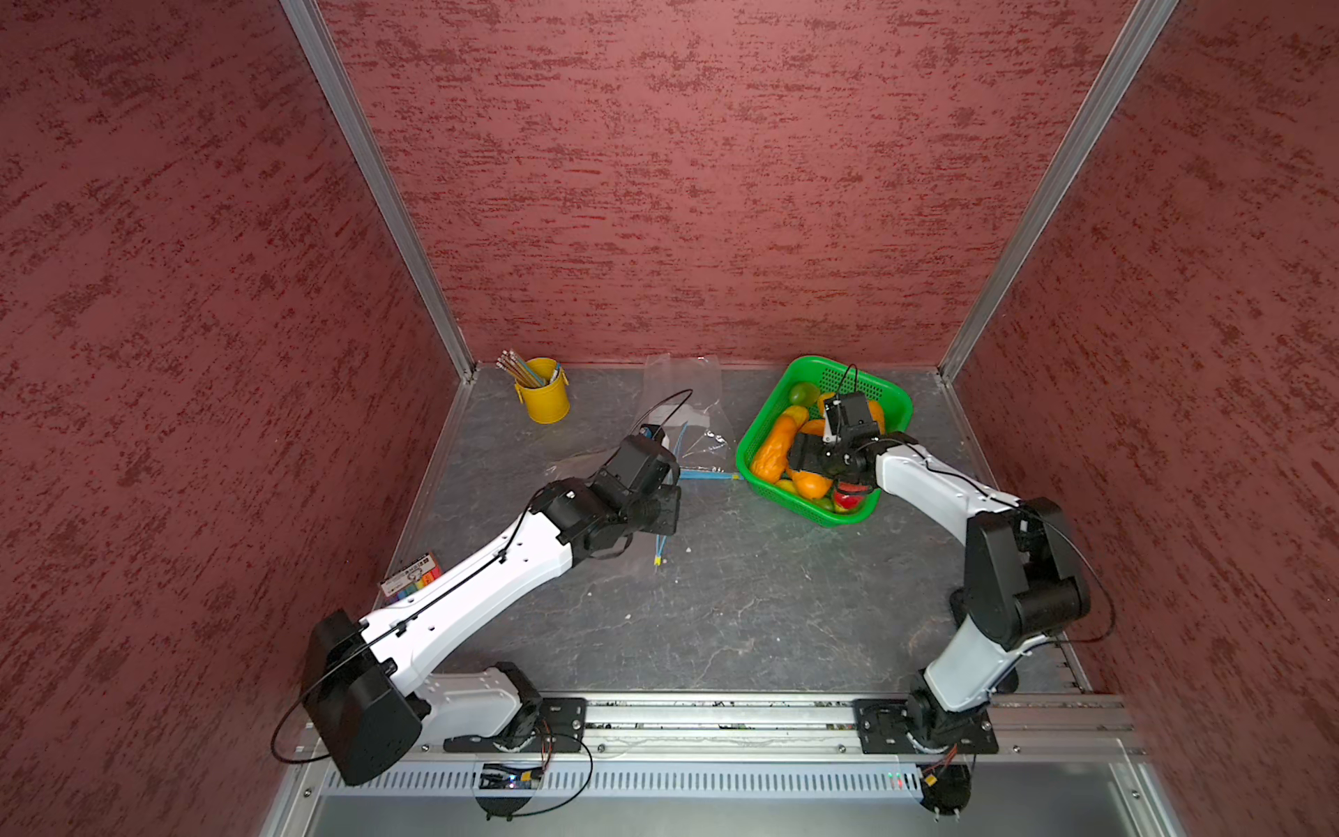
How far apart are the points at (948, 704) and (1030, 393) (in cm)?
63.6
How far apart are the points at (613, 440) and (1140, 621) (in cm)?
93.4
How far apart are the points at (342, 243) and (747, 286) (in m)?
0.736
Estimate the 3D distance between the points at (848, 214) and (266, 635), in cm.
113.5
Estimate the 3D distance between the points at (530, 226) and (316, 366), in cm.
44.3
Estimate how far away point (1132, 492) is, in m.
0.764
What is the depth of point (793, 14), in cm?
71.4
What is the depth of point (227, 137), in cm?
61.3
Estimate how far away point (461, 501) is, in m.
1.004
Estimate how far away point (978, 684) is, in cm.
58.6
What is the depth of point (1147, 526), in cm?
73.5
